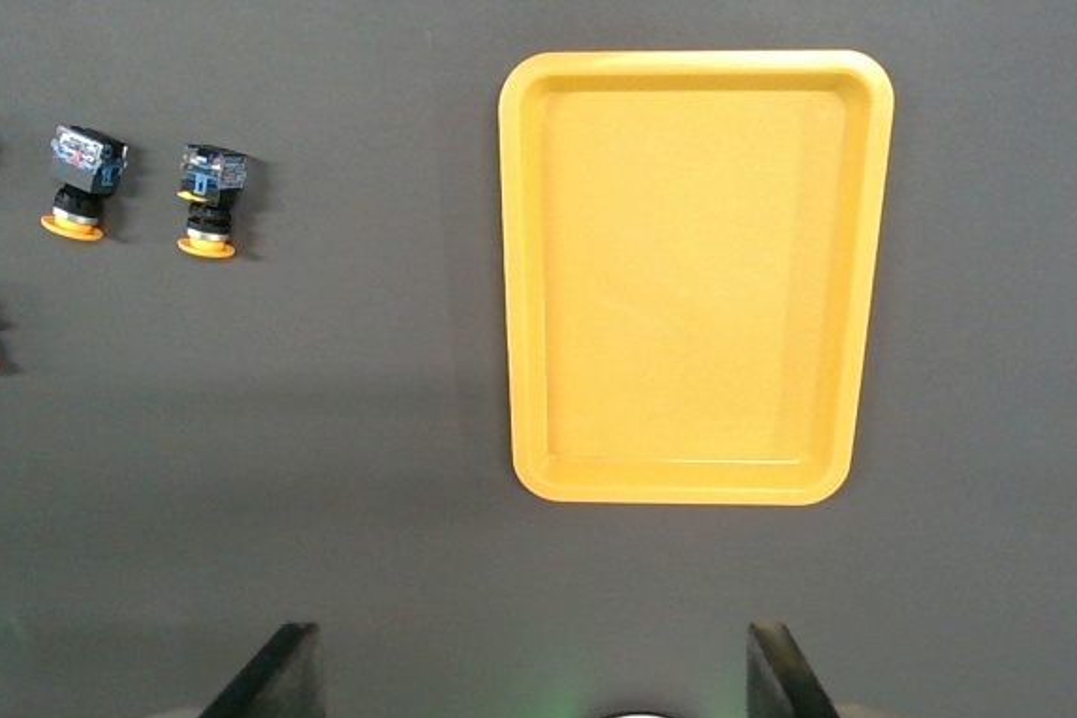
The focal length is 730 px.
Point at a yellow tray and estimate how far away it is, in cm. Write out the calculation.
Location: (690, 194)
Edge pixels: (696, 53), (696, 502)
Size in pixels = 502 - 53 = 449 px
Physical size ~ 33.2 cm
Distance from the camera = focal length * physical size / size in pixels = 730 * 33.2 / 449 = 54.0 cm
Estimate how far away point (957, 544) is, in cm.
61.6
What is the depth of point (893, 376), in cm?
57.2
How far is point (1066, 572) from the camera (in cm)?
61.9
